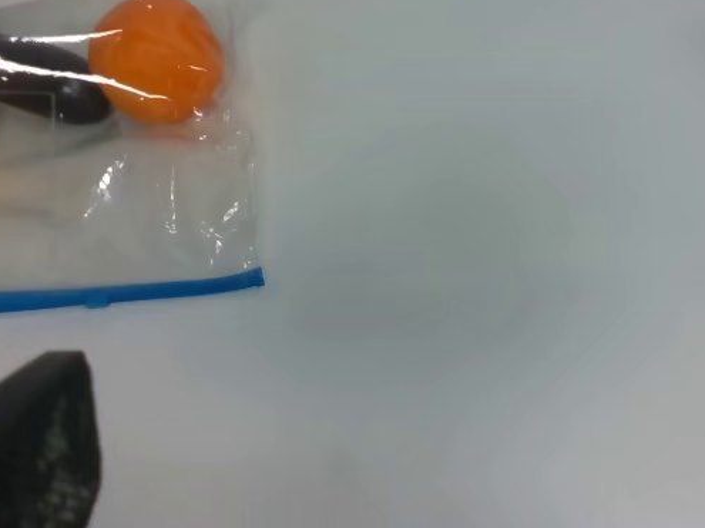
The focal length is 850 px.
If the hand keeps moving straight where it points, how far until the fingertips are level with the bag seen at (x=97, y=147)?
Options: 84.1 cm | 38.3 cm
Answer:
38.3 cm
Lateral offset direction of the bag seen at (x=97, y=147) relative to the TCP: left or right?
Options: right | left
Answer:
left
